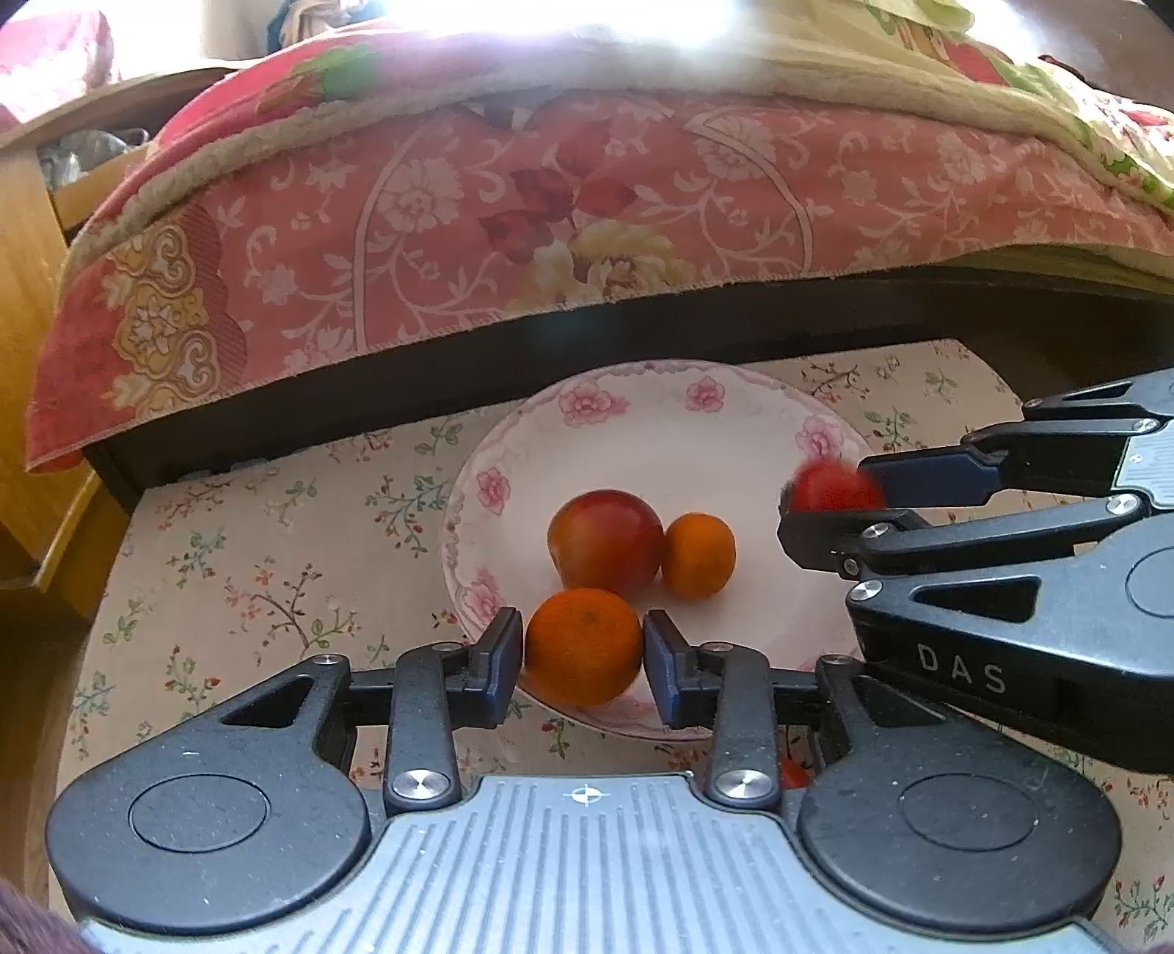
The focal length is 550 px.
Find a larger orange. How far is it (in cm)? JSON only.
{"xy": [582, 646], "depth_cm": 13.4}
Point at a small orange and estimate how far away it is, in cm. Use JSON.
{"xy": [698, 553], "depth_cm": 19.2}
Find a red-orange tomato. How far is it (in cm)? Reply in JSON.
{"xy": [604, 543], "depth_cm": 18.9}
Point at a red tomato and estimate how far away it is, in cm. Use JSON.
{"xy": [833, 487], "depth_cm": 15.7}
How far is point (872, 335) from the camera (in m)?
0.308
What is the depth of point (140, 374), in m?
0.238
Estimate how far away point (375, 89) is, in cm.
19.5
